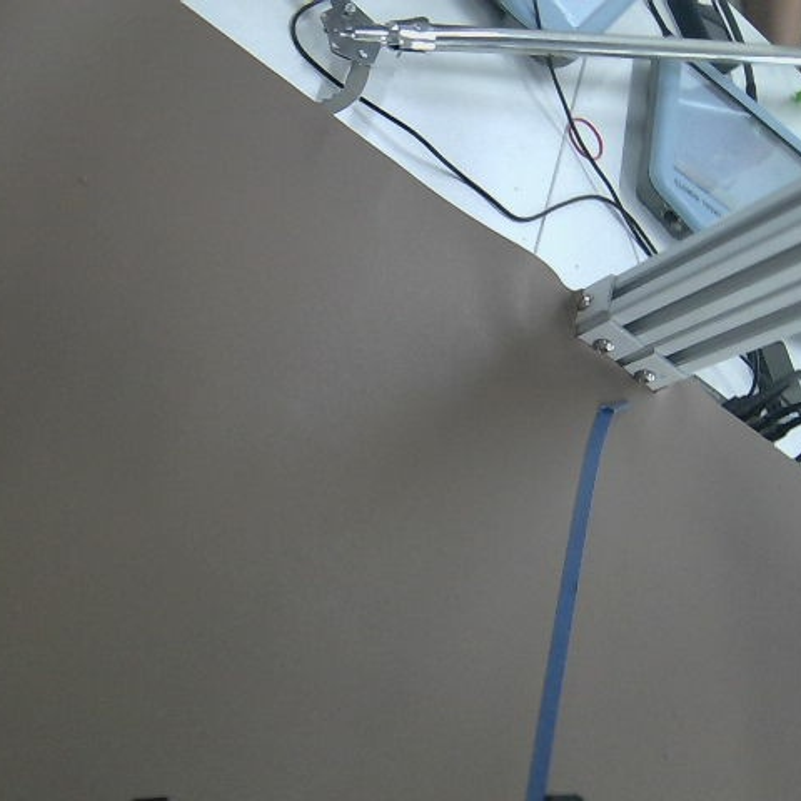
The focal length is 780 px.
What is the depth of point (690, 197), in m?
0.684
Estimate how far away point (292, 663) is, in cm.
28.8
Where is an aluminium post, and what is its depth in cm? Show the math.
Pixel: (701, 301)
Edges: (697, 234), (755, 347)
Span in the image = sqrt((755 - 697)**2 + (347 - 234)**2) = 127 px
Physical span ~ 6.4 cm
Depth = focal length * physical span / span in the image = 780 * 6.4 / 127 = 39.3 cm
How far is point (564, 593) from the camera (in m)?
0.363
